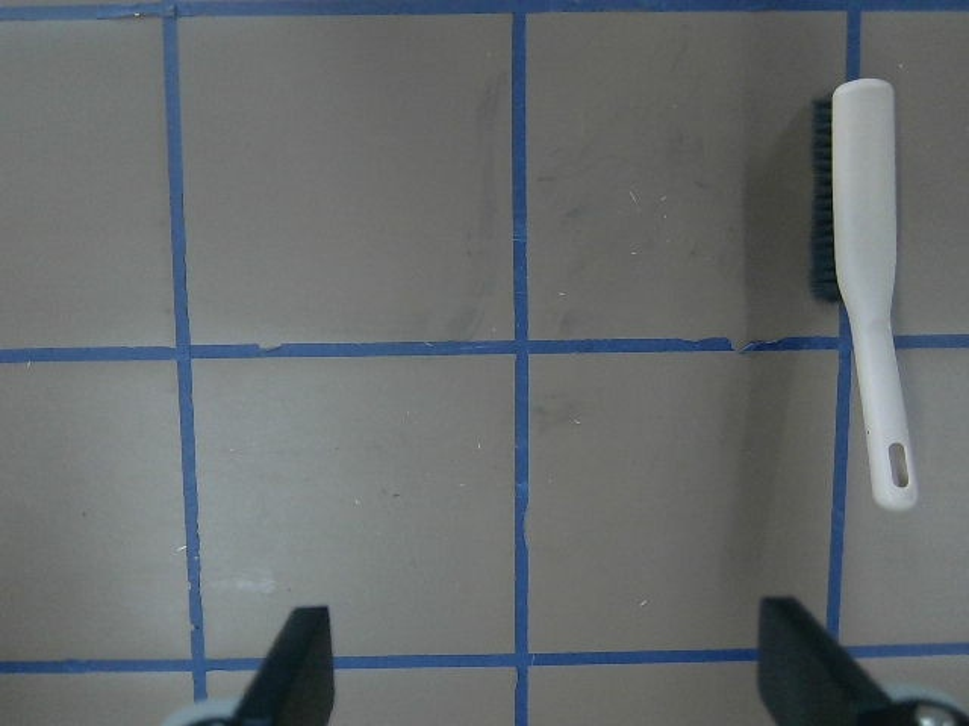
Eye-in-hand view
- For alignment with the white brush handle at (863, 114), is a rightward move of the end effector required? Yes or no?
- yes
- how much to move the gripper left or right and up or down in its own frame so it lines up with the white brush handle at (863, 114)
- The gripper should go 22.4 cm to the right and 18.7 cm up.
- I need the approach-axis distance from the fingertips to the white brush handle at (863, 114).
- Looks like 30.7 cm.
